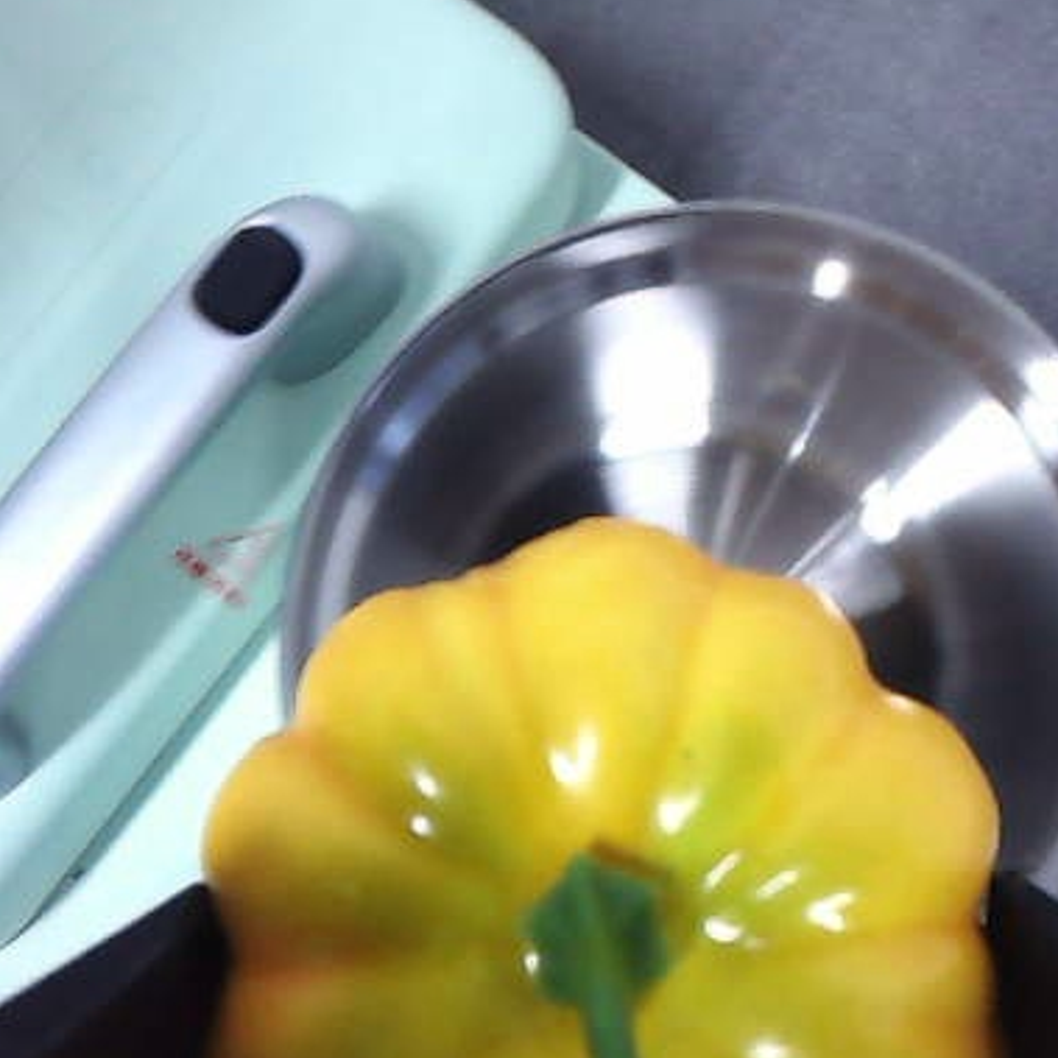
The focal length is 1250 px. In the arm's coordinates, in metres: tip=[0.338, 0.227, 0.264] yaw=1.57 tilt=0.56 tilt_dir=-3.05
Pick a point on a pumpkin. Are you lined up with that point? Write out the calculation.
Pumpkin: pixel (607, 919)
Going straight down, the gripper lands at: (610, 923)
Offset right in the image ≈ 0.001 m
Offset up in the image ≈ 0.001 m
Image right, in the arm's axes = (cos(yaw), sin(yaw)) = (cos(1.57), sin(1.57)) = (0.001, 1.000)
Image up, in the arm's axes = (-sin(yaw), cos(yaw)) = (-1.000, 0.001)
Move = offset right × image right + offset up × image up = 0.001 × (0.001, 1.000) + 0.001 × (-1.000, 0.001) = (-0.001, 0.001) m
Goal = tip + move = (0.338, 0.227) + (-0.001, 0.001) = (0.337, 0.228) m
Distance to move = √((-0.001)² + 0.001²) = 0.001 m
Lined up (within 0.02 m)? 0.001 < 0.02, so yes
